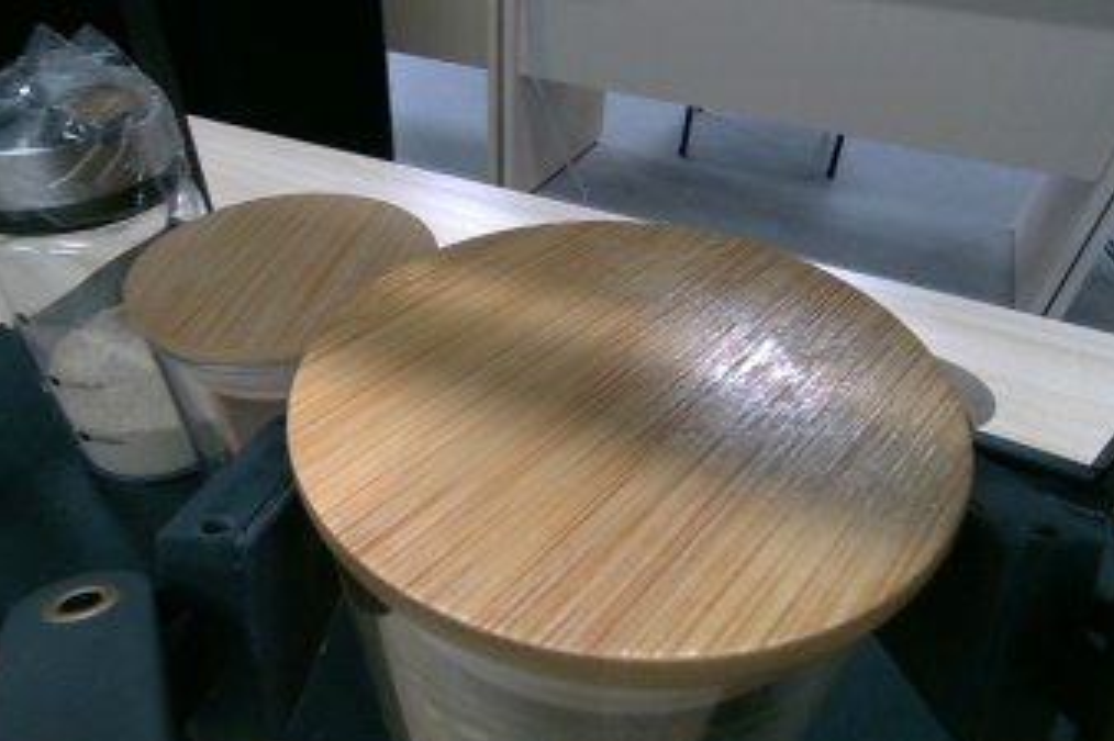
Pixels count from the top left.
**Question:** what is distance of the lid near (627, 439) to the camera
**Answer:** Maybe 5.8 centimetres.

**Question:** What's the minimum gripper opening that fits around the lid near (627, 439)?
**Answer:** Just about 5.4 centimetres.

